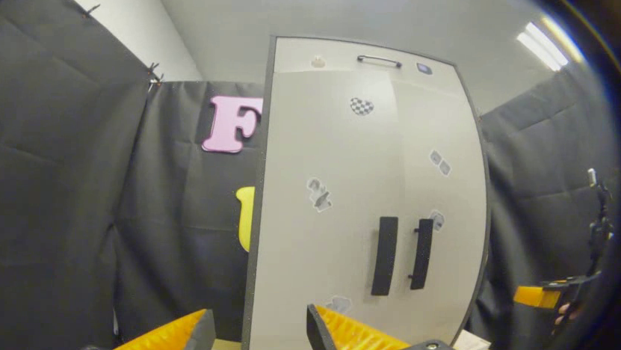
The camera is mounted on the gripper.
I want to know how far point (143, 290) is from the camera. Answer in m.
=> 0.659 m.
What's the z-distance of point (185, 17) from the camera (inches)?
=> 53.9 in.
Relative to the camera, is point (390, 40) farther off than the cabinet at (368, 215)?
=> Yes.
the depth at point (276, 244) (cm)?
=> 41.7 cm.
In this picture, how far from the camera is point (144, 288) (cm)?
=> 66.4 cm.
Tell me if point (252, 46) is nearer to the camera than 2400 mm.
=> Yes.
